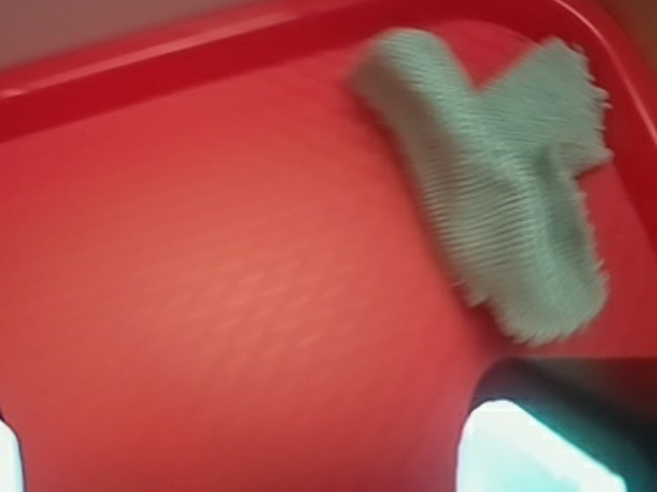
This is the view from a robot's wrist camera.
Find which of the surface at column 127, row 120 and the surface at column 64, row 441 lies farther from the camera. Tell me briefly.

The surface at column 127, row 120 lies farther out.

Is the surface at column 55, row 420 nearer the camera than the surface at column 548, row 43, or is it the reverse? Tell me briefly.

The surface at column 55, row 420 is in front.

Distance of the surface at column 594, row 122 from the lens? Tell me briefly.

Depth: 21.3 cm.

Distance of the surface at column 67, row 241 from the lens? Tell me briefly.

It's 18.6 cm away.

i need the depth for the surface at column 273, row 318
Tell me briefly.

19.0 cm, roughly.

